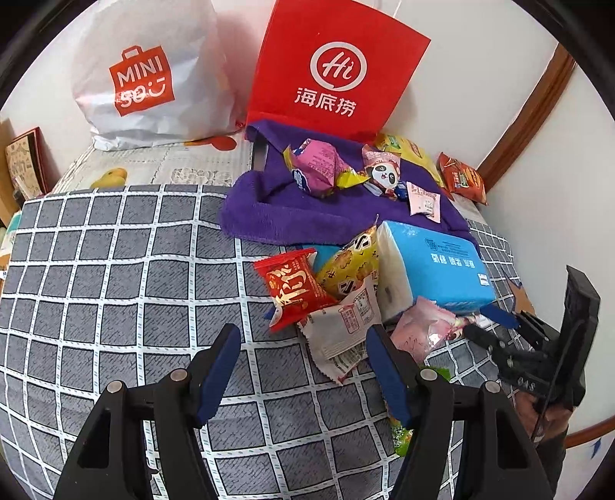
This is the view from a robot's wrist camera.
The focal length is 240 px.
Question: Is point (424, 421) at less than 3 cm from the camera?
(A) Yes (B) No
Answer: B

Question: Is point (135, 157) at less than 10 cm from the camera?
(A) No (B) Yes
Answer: A

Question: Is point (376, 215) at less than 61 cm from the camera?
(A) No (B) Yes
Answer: B

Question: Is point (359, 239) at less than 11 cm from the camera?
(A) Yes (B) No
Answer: B

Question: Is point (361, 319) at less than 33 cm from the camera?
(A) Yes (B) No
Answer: A

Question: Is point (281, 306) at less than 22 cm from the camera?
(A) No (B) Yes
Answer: B

